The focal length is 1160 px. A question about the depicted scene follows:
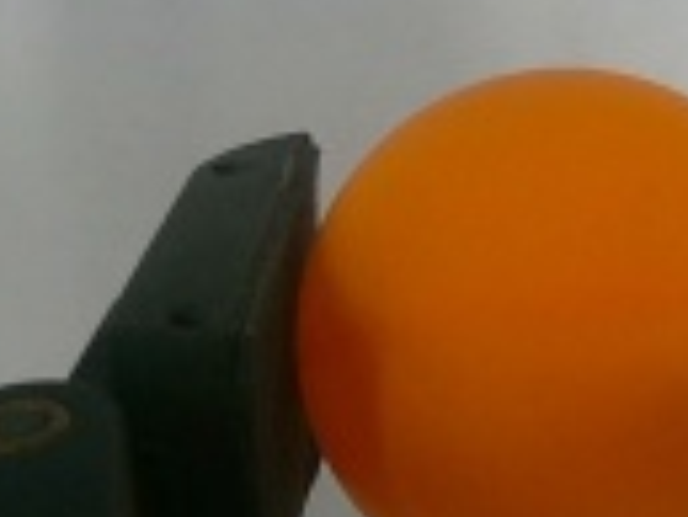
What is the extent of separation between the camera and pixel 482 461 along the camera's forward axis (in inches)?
3.32

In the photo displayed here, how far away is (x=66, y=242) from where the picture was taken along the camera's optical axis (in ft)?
0.641

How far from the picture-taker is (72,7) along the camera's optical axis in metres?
0.194

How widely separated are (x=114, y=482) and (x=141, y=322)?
1.3 centimetres

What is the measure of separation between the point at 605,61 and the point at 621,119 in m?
0.096

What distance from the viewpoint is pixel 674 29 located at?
17.5 cm

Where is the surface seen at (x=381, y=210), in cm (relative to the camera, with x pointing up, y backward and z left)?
(0.4, -8.9, -0.3)

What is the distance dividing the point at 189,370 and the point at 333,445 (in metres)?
0.020

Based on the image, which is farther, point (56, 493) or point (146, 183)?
point (146, 183)

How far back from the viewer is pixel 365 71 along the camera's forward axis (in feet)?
0.607

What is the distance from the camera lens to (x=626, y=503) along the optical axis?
0.083 m

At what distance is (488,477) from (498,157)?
0.024 m

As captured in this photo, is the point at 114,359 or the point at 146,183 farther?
the point at 146,183

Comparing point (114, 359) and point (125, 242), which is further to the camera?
point (125, 242)

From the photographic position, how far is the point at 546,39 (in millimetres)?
179

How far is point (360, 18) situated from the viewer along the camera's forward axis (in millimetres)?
185

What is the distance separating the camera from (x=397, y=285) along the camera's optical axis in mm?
86

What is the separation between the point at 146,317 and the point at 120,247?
0.383 feet

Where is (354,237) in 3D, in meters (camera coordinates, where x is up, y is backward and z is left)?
(0.002, -0.090, -0.001)

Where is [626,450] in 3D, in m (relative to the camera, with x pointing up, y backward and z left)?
(-0.014, -0.082, -0.021)
